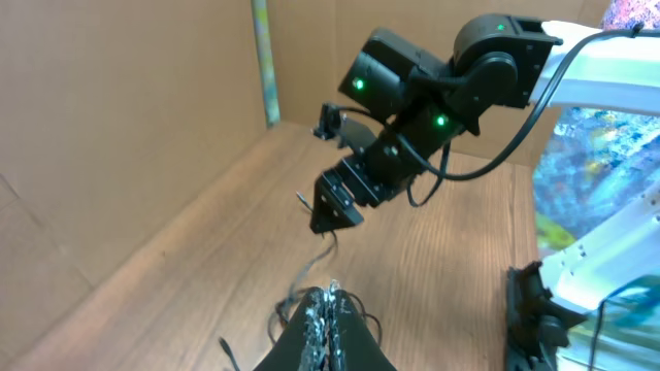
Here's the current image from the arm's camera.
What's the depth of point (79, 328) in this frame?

About 59 centimeters

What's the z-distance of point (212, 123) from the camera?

About 88 centimeters

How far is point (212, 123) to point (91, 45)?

About 34 centimeters

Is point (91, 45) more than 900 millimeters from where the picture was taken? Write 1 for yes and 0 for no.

0

